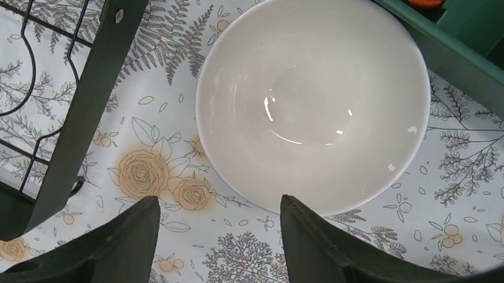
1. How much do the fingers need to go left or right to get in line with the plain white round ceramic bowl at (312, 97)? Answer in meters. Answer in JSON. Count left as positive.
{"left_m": -0.063}
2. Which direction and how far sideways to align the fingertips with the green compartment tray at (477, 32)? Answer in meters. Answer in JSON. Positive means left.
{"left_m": -0.159}
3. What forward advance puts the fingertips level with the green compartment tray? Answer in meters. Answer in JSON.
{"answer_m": 0.115}
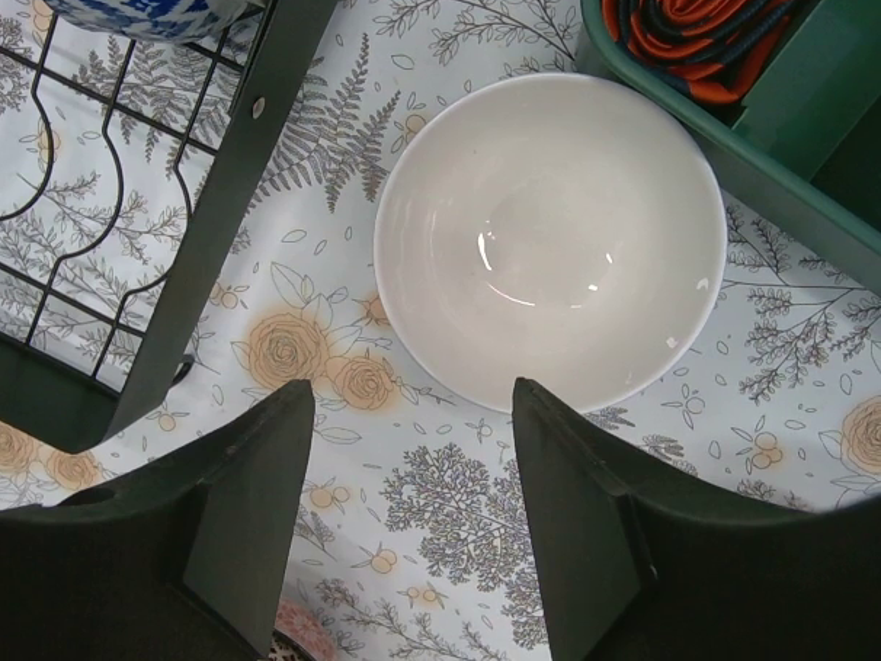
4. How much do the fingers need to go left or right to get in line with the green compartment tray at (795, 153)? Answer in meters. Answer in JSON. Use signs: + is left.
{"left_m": -0.157}
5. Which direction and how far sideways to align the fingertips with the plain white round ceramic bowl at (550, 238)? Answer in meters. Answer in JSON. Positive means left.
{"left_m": -0.060}
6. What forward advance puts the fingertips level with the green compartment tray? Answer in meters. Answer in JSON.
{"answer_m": 0.121}
